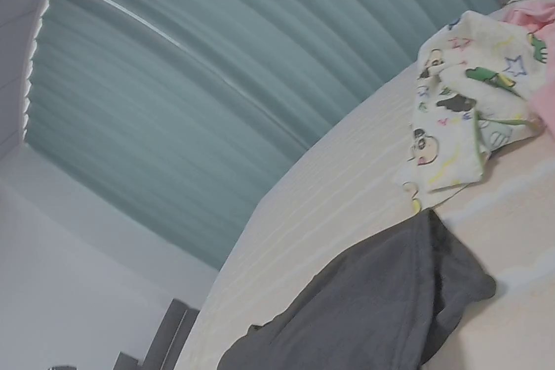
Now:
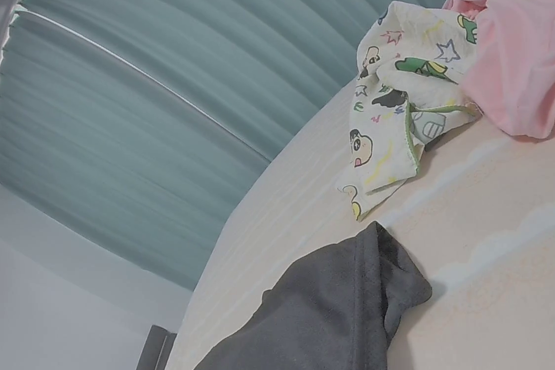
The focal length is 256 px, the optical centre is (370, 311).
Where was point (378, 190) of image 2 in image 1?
[441, 190]
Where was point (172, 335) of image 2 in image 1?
[193, 310]
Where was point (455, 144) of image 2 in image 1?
[518, 155]
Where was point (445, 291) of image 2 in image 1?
[507, 291]
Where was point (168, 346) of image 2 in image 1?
[188, 320]
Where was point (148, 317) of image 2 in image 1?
[170, 290]
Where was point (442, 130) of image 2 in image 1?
[507, 141]
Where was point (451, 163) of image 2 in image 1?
[514, 173]
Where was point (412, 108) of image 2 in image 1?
[479, 116]
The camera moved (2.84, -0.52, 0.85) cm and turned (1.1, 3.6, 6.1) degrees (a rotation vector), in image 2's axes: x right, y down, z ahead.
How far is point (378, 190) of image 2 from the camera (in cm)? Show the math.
In image 1: (441, 190)
Lens distortion: too large to triangulate
Estimated depth ~ 19.8 cm
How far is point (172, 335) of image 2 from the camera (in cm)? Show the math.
In image 1: (193, 310)
Lens distortion: too large to triangulate
Estimated depth ~ 193.1 cm
